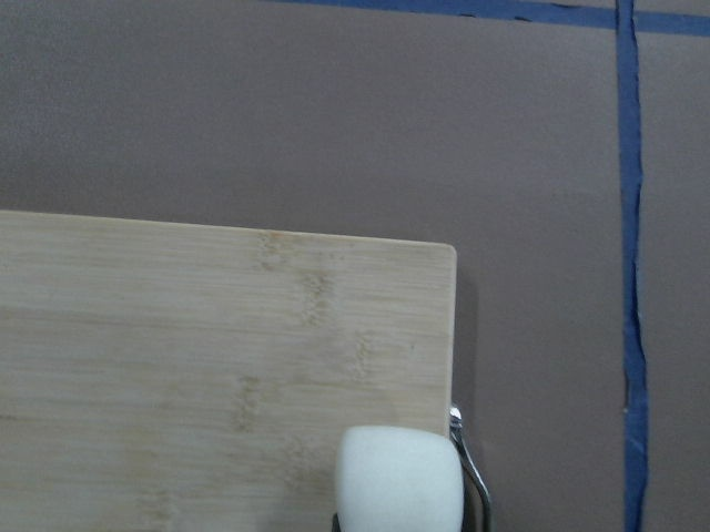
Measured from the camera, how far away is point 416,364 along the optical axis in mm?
185

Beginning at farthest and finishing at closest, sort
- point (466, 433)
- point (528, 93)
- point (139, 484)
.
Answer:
point (528, 93)
point (466, 433)
point (139, 484)

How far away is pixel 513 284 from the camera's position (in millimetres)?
207

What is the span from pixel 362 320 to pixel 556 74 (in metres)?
0.14

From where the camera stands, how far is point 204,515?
0.17 metres

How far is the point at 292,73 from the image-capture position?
0.711 feet

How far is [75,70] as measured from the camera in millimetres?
212

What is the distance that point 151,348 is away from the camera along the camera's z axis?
0.593 ft

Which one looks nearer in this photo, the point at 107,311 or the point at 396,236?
the point at 107,311

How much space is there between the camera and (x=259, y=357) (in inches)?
7.17

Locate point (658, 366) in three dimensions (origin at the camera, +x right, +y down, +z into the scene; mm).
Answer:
(121, 39, 205)

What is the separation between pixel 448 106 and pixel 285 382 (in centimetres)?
13.1

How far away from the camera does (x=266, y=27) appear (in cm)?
21.9

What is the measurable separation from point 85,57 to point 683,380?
0.28 m

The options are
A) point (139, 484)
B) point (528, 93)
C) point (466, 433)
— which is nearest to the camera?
point (139, 484)

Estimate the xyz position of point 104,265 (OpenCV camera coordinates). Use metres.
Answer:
(-0.090, -0.001, 0.185)

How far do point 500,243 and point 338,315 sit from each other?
0.244 ft

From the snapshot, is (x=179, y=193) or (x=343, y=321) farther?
(x=179, y=193)

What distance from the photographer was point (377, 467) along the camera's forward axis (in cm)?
13.4

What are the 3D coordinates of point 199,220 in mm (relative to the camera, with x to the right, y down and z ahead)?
(-62, -19, 204)

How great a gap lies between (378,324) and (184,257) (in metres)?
0.07

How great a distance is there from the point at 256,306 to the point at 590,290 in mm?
133

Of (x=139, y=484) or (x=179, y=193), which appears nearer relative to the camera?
(x=139, y=484)
